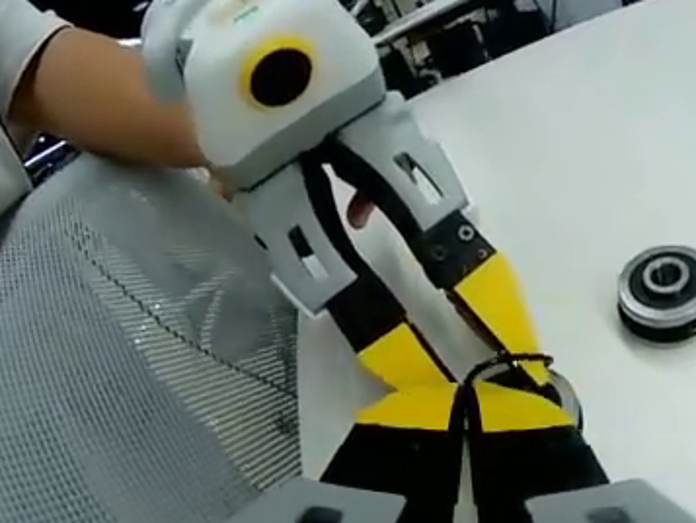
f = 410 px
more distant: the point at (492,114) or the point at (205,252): the point at (492,114)
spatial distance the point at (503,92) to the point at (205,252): 37 centimeters
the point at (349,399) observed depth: 20 centimeters
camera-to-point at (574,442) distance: 7 centimeters
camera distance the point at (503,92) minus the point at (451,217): 29 centimeters
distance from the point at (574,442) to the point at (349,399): 14 centimeters
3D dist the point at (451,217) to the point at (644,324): 8 centimeters
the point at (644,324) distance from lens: 12 centimeters
